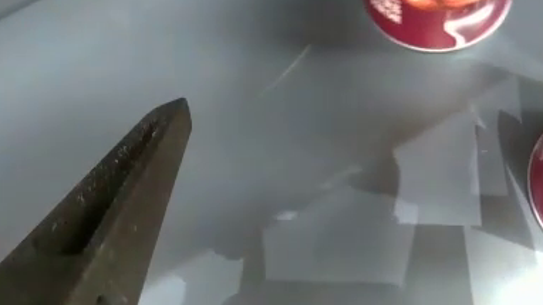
Operator: Check: pixel (425, 158) nearer than 30 cm to camera?
Robot: Yes
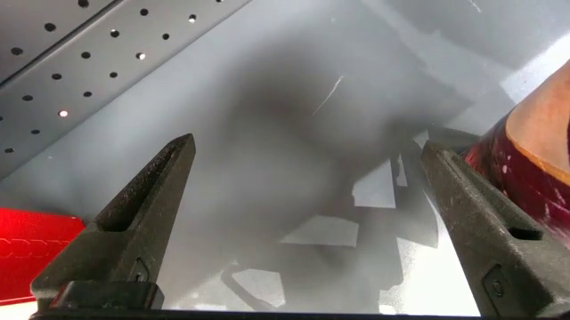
Operator: Check: pixel (310, 192) nearer than 7 cm to camera?
Robot: No
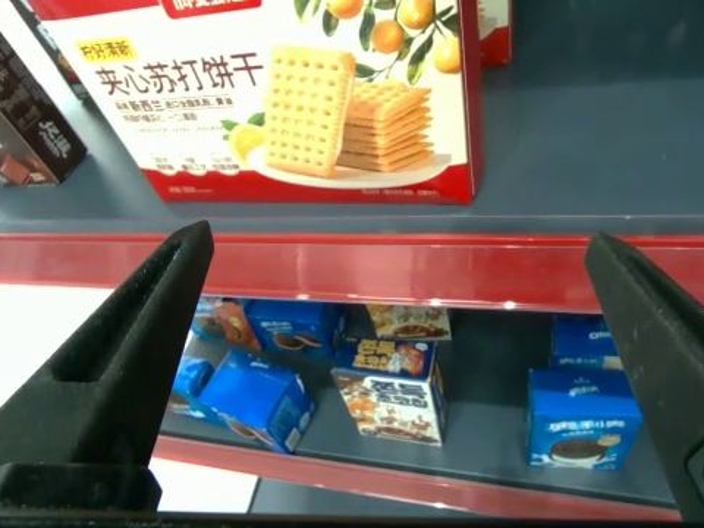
Operator: Check: pixel (549, 277) nearer than 10 cm to camera?
Robot: No
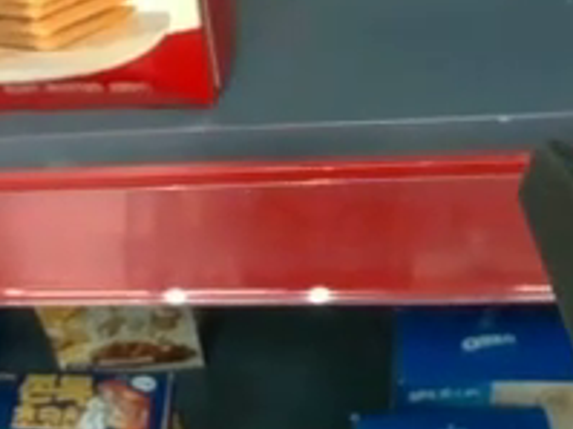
Operator: Check: pixel (226, 223) nearer than 50 cm to camera?
Robot: Yes
